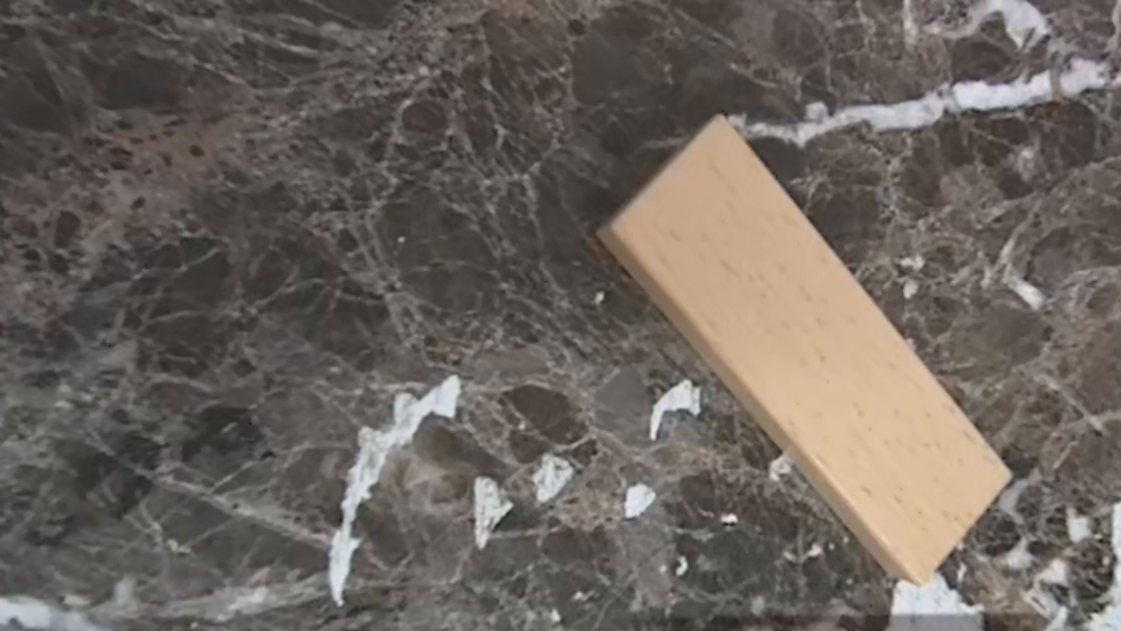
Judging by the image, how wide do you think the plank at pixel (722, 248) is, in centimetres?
About 3.1 cm across.
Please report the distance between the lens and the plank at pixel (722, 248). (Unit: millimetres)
Its depth is about 206 mm.
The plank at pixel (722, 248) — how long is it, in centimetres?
My estimate is 8.9 cm.
